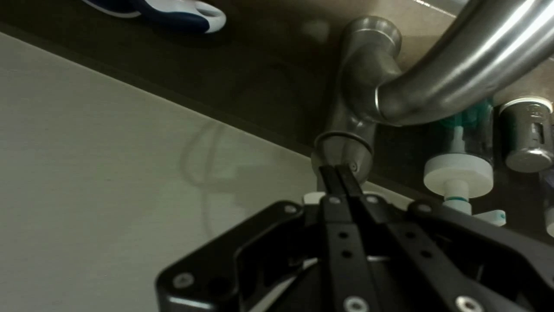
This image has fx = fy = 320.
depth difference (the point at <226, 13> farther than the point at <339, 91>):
8.6 cm
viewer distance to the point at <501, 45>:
10.7 cm
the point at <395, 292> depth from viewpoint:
8.3 cm
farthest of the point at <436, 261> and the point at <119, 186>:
The point at <119, 186>
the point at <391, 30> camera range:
30.9 cm
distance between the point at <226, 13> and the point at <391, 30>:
18.2 cm
